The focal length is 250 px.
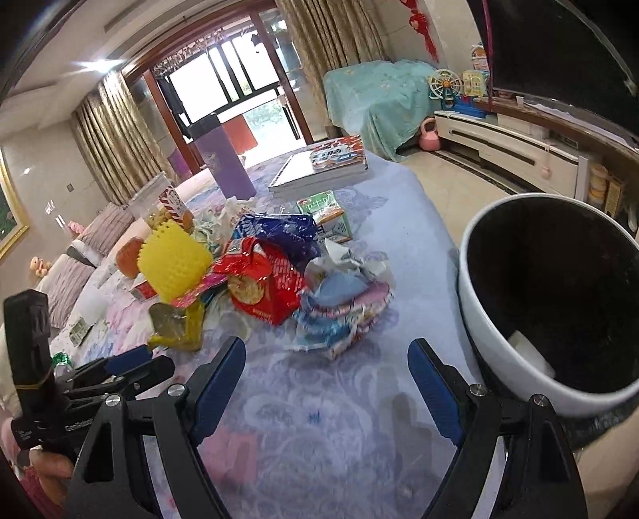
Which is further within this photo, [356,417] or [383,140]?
[383,140]

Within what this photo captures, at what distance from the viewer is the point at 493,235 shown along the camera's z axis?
0.18 meters

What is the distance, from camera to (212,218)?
12.38 inches

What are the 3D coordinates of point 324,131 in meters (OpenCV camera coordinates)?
(-0.012, -1.467, 2.250)

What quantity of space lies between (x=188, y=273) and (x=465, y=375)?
10.26 inches

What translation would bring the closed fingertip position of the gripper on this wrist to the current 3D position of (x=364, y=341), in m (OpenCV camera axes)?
(0.025, 0.009, 0.029)

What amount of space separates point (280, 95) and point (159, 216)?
11.282 feet

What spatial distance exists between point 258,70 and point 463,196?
3394 millimetres

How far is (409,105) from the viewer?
1318 millimetres

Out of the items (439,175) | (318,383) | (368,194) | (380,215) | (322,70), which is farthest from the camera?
(322,70)

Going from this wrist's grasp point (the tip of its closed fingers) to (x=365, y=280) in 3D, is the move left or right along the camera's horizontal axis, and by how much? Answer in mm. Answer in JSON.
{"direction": "right", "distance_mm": 24}

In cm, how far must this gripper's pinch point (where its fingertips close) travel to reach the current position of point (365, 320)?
3.3

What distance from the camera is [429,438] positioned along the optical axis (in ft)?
0.33

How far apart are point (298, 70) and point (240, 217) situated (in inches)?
98.39

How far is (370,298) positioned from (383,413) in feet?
0.23

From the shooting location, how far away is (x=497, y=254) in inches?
7.36

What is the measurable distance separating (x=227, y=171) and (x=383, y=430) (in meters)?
0.46

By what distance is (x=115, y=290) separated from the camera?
42.8cm

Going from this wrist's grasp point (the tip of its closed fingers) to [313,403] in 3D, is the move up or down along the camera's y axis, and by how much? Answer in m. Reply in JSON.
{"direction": "down", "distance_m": 0.045}

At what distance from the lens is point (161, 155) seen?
1.88 meters

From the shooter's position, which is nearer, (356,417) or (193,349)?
(356,417)

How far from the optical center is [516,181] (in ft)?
3.00

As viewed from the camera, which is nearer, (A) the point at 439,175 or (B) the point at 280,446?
(B) the point at 280,446

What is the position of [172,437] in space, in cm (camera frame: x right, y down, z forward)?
(-4.3, 4.6, 4.7)

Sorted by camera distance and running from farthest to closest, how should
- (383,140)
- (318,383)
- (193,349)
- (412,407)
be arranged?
1. (383,140)
2. (193,349)
3. (318,383)
4. (412,407)

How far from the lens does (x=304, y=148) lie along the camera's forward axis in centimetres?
59.9

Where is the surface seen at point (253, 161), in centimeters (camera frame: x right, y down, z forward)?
(-90.3, -141.0, 277.6)
